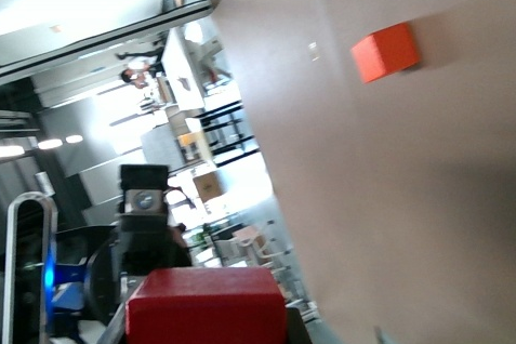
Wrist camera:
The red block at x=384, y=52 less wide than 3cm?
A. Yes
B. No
B

